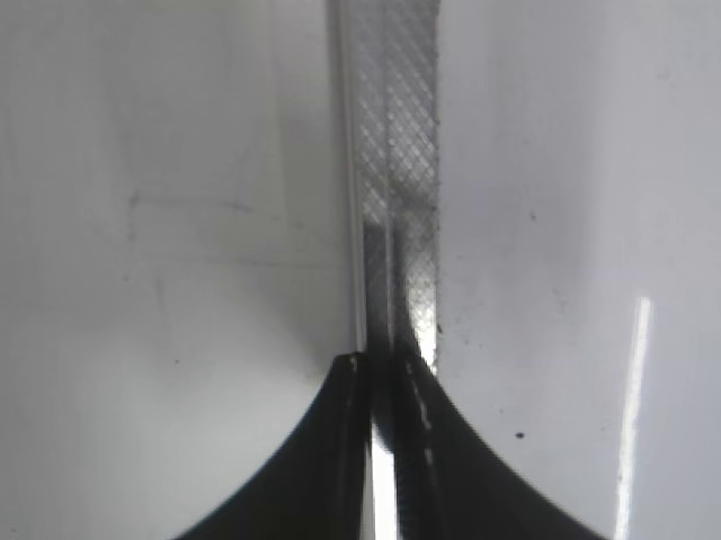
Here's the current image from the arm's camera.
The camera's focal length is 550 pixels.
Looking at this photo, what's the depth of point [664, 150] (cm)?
That's 12.9 centimeters.
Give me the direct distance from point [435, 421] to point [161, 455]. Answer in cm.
About 8.3 centimeters, straight-line.
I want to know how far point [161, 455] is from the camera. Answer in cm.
Somewhere near 13.9 centimeters.
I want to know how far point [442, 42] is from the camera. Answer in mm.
Estimated at 113 millimeters.
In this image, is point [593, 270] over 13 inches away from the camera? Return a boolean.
false
